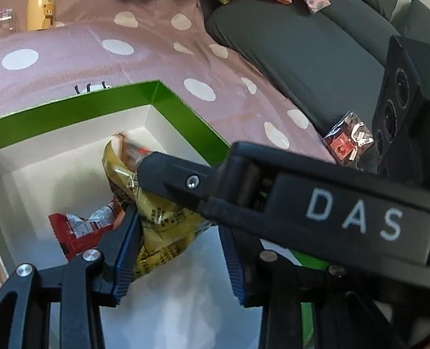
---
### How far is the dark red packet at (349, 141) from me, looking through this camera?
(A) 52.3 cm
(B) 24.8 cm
A

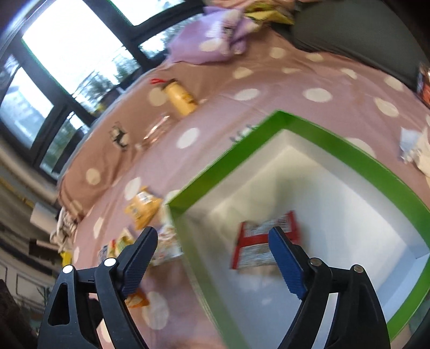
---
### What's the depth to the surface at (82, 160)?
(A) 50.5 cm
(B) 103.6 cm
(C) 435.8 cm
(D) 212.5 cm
A

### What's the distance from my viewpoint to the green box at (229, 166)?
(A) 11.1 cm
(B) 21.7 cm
B

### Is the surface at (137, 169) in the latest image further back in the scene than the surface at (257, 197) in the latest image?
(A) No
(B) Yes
B

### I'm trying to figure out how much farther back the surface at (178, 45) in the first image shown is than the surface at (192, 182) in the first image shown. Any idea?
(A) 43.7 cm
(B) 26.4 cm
A

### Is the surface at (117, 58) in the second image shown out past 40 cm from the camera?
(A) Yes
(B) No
A

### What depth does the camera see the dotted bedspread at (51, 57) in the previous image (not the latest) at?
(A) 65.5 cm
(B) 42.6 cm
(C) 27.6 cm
C

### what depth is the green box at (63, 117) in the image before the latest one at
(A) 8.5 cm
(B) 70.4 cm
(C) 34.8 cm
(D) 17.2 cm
D

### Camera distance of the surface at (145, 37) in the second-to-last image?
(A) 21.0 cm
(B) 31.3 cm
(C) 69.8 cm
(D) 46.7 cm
D

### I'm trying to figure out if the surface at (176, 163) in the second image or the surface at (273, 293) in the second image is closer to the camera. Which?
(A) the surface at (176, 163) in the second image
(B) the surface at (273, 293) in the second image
B

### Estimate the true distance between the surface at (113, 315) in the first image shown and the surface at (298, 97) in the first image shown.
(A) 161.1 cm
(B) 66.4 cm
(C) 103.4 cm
B

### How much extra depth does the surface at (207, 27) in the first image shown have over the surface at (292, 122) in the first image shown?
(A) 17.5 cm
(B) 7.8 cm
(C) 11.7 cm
C

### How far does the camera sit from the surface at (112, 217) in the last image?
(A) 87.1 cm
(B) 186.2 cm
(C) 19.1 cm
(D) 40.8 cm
D

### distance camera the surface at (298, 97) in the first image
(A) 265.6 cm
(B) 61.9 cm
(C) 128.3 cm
B

